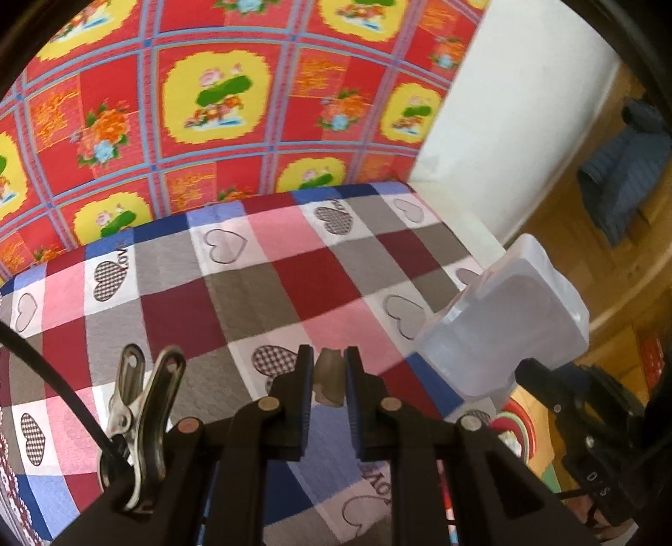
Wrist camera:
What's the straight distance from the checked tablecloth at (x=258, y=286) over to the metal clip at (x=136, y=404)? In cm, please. ~21.1 centimetres.
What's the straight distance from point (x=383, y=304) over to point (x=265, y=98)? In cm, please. ~26.8 centimetres.
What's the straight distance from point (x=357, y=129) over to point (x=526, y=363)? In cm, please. ~35.0 centimetres.
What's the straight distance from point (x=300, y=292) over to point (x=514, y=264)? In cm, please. ~20.3 centimetres.
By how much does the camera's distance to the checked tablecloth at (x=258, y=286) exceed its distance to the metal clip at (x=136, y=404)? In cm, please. ~20.9 centimetres.
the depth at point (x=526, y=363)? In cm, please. ~11.7 centimetres.
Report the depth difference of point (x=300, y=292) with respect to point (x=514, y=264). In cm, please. ~15.8 centimetres.
